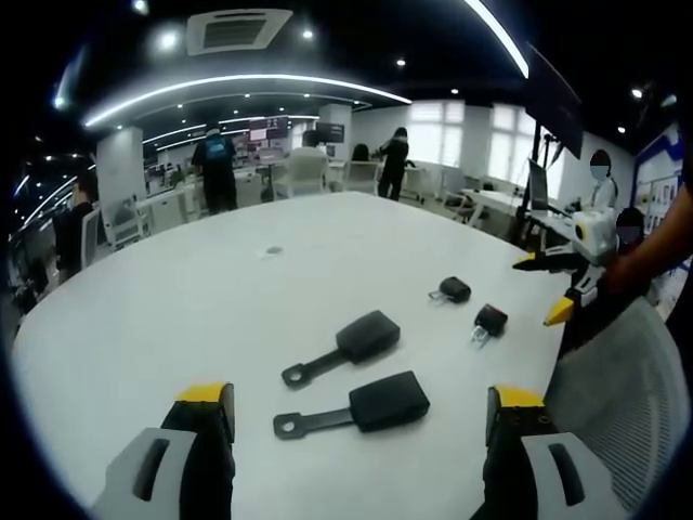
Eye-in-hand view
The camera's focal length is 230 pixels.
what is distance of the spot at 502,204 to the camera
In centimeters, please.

171.7

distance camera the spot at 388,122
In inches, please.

199.4

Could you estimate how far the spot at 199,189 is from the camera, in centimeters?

227.0

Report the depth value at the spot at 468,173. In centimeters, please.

404.2

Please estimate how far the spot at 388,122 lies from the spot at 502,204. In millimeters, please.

4850

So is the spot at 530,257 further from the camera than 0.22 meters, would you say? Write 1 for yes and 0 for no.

1

